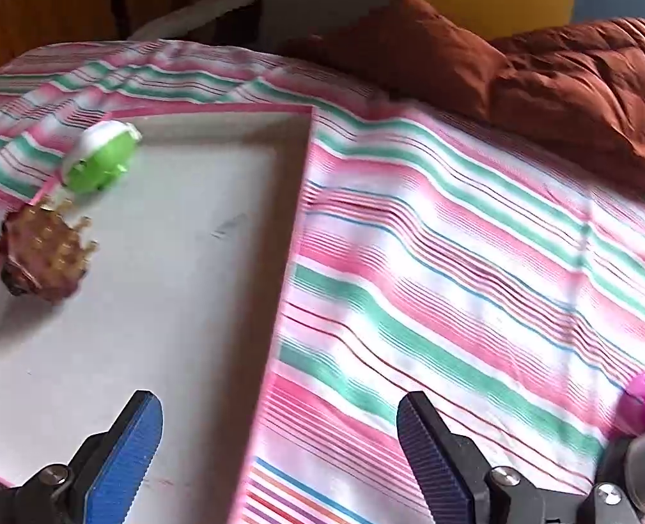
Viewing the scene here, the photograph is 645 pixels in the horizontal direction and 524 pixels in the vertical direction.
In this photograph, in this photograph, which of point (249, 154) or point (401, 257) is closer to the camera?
point (401, 257)

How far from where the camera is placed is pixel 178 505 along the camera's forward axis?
13.6 centimetres

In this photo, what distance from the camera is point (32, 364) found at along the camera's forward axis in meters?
0.171

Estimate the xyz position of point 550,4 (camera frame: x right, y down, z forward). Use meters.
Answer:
(0.499, -0.548, 0.594)

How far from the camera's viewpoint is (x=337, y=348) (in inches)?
7.22

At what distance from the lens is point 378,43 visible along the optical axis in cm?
34.5

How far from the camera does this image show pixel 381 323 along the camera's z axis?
0.204 meters

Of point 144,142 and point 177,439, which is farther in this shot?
point 144,142

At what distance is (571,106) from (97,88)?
0.526m

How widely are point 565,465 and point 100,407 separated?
245 mm

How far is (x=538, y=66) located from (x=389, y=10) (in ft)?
0.702

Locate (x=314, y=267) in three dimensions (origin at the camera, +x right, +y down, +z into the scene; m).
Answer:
(-0.005, 0.003, 0.224)

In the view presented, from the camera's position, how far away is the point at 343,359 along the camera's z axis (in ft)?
0.599

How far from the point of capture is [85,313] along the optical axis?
195mm

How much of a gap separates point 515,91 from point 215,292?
332 mm

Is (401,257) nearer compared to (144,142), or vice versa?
(401,257)

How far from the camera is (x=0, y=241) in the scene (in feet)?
0.535

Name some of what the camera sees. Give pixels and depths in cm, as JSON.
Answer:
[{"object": "pink-rimmed white tray", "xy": [134, 328], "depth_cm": 19.2}, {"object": "brown quilt", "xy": [575, 92], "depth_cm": 30.8}]
